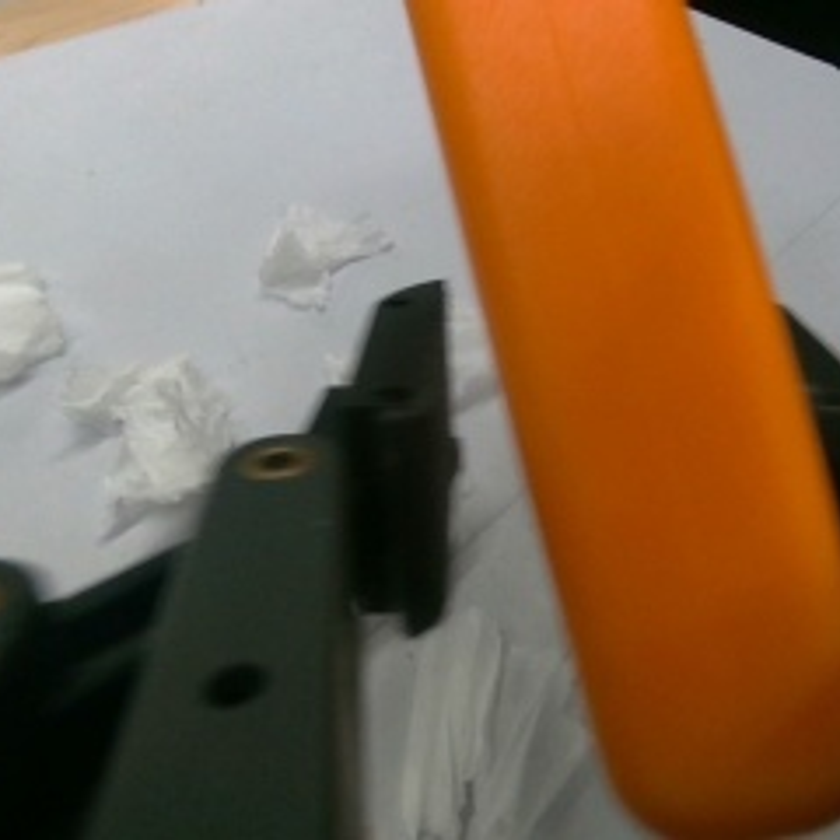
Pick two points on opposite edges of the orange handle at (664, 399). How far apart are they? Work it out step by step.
Actual size ≈ 2.6 cm
Opposite edges: (518, 438), (796, 365)
Size in the image = √((796 − 518)² + (438 − 365)²) = 287 px
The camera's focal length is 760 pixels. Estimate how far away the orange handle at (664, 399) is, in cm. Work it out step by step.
Distance = focal length × actual size ÷ size in the image = 760 × 2.6 ÷ 287 = 6.9 cm
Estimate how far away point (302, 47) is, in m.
0.34
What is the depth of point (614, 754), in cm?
6.5
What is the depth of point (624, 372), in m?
0.07
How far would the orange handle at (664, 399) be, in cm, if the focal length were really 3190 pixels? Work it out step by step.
Distance = focal length × actual size ÷ size in the image = 3190 × 2.6 ÷ 287 = 28.9 cm
